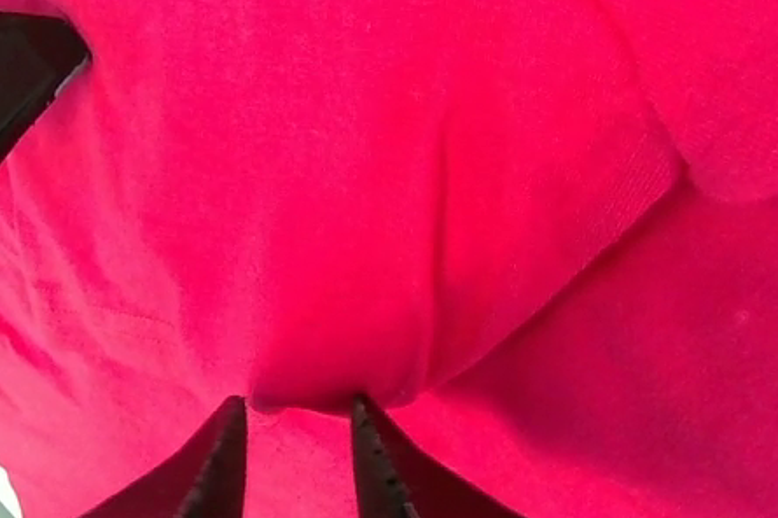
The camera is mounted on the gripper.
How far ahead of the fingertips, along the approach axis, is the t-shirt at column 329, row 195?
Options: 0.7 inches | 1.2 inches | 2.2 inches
1.2 inches
